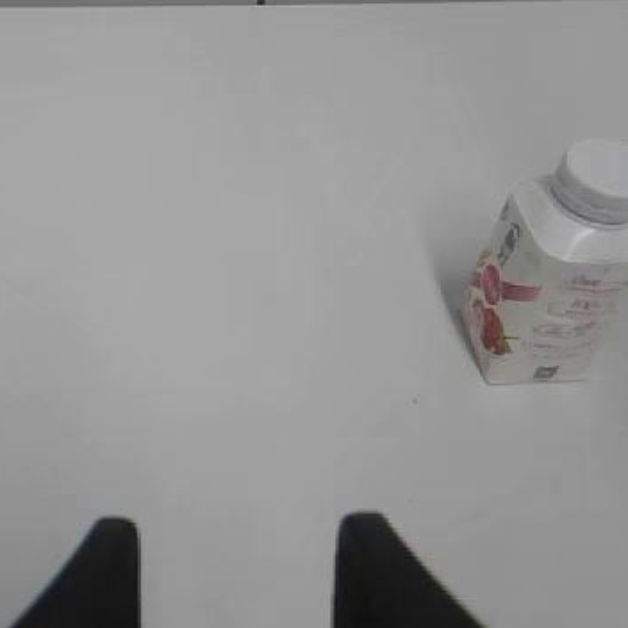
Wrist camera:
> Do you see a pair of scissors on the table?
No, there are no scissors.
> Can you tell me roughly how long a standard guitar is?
About one metre.
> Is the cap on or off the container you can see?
The container's cap is on.
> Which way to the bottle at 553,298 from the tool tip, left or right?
right
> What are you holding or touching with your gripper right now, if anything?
My gripper isn't holding or touching anything.
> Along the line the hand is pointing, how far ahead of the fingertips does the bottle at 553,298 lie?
around 10.5 inches
